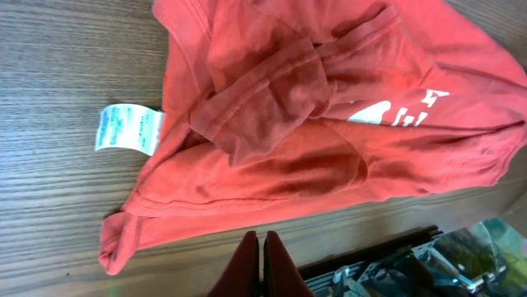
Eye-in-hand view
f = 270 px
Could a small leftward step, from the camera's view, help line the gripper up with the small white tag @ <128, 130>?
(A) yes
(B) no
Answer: A
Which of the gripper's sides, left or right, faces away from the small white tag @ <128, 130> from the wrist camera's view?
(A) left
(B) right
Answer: B
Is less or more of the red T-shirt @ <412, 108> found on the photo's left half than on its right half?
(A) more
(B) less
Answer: B
